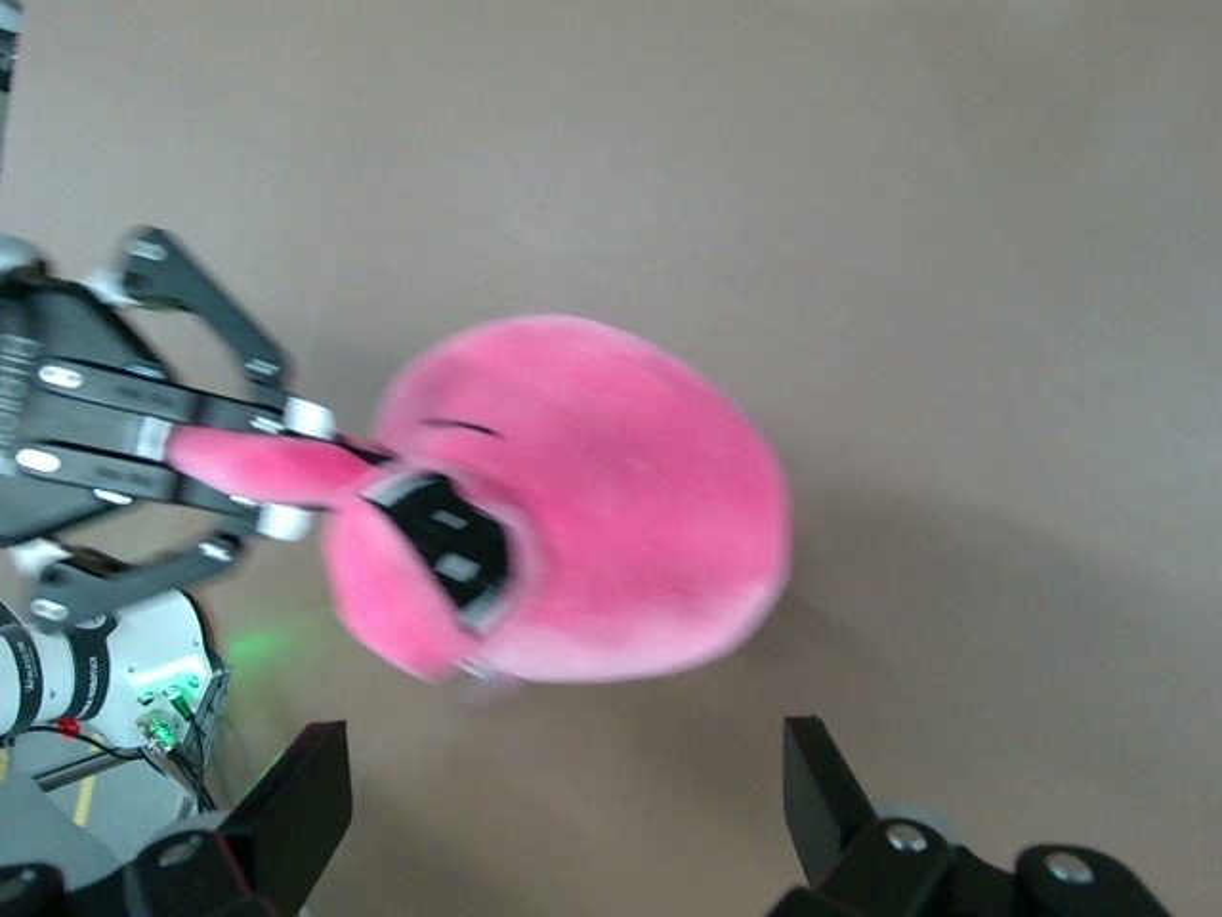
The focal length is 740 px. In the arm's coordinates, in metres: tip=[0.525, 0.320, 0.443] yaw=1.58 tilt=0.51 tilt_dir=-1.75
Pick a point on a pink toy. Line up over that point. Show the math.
Pink toy: at (566, 514)
Spot straight below the gripper: (765, 602)
Error right in the picture: about -0.048 m
Error up in the picture: about 0.039 m
Picture right, in the arm's axes = (cos(yaw), sin(yaw)) = (cos(1.58), sin(1.58)) = (-0.009, 1.000)
Picture up, in the arm's axes = (-sin(yaw), cos(yaw)) = (-1.000, -0.009)
Move = error right * picture right + error up * picture up = -0.048 * (-0.009, 1.000) + 0.039 * (-1.000, -0.009) = (-0.039, -0.048) m
Goal = tip + move = (0.525, 0.320) + (-0.039, -0.048) = (0.486, 0.272) m
Length of the move = sqrt((-0.039)^2 + (-0.048)^2) = 0.062 m
Lined up to begin with (within 0.02 m)? 0.062 >= 0.02, so no
